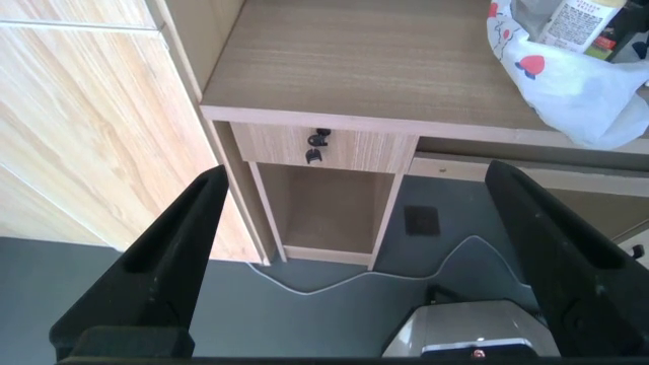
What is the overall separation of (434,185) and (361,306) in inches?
21.48

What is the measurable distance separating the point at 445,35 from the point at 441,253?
2.455ft

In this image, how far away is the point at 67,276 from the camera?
1.08 meters

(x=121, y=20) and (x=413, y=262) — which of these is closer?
(x=121, y=20)

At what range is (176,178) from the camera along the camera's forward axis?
0.65 m

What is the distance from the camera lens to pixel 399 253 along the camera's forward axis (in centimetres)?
112.0

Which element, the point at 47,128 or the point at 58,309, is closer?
the point at 47,128

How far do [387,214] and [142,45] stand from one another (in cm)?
55.9

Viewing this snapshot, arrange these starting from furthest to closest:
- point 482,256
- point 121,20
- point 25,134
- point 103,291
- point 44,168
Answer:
1. point 482,256
2. point 44,168
3. point 25,134
4. point 121,20
5. point 103,291

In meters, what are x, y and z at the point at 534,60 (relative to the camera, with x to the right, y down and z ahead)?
(0.248, -0.155, 0.393)

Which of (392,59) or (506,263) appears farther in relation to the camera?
(506,263)

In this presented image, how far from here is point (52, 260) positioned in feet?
3.66

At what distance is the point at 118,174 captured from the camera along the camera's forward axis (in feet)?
2.15

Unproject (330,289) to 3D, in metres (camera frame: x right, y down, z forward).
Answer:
(0.017, 0.308, 1.057)

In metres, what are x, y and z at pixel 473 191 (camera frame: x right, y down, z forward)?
(0.555, -0.002, 1.256)

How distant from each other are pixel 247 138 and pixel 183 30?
0.18 m

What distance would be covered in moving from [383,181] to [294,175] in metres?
0.37

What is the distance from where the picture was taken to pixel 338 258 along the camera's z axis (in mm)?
1041

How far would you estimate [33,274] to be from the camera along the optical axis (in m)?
1.09

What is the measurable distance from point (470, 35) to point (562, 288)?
0.59m

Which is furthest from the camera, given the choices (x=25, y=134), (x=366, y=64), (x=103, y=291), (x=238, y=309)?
(x=238, y=309)

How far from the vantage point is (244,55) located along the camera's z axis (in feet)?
1.76

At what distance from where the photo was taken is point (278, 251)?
1.10 m
